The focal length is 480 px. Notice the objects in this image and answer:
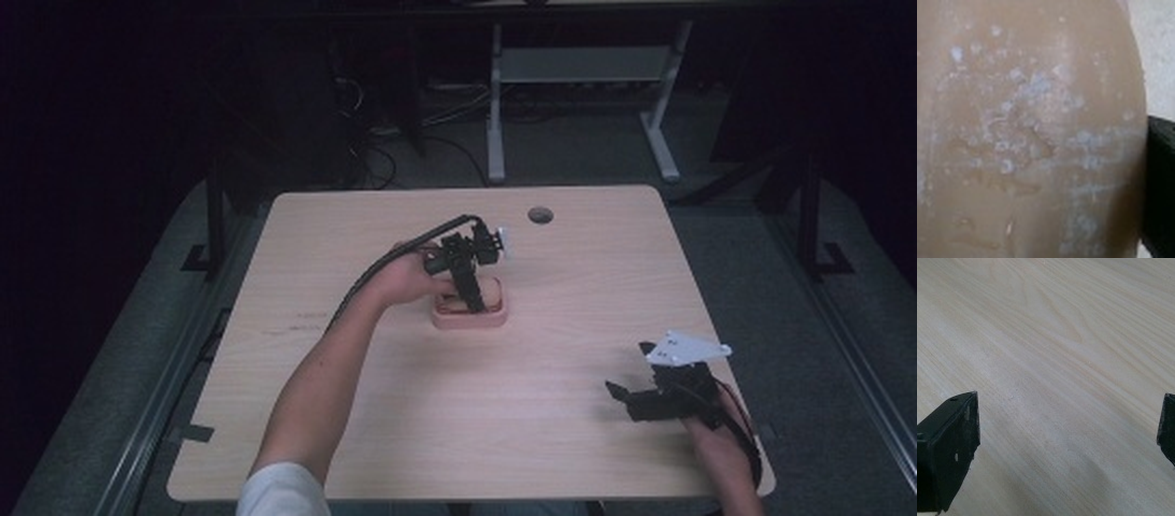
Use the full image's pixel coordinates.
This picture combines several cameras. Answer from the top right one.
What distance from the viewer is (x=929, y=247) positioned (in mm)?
72

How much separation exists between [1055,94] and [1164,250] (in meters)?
0.04

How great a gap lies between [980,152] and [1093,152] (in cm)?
1.8

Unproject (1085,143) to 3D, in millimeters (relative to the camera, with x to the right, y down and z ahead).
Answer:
(6, 2, 78)

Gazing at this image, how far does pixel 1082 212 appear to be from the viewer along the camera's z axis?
0.259 feet

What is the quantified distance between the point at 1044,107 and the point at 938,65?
0.02 meters

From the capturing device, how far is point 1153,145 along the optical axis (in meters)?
0.09

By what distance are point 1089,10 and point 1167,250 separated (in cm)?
4.3

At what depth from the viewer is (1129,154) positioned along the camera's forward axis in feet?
0.28

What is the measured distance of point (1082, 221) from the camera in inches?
3.11

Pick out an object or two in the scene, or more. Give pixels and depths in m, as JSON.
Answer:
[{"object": "soap", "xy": [991, 174], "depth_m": 0.073}]

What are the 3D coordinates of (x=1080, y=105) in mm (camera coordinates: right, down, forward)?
(5, -4, 78)

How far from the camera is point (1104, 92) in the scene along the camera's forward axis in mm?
81

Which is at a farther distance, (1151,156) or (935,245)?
(1151,156)

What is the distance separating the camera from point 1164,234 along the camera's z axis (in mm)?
89

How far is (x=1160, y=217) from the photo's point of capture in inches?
3.57
